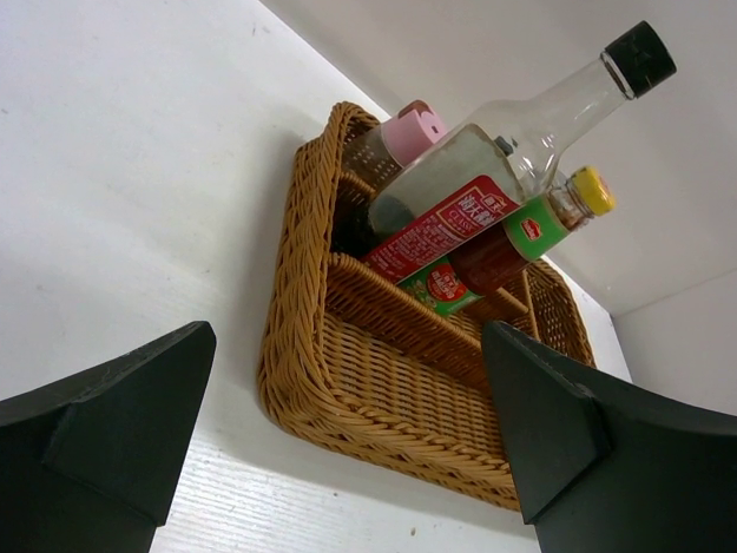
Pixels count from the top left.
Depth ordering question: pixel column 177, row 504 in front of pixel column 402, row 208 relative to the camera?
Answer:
yep
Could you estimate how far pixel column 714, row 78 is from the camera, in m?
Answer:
around 0.583 m
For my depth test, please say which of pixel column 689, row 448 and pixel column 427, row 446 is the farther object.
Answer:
pixel column 427, row 446
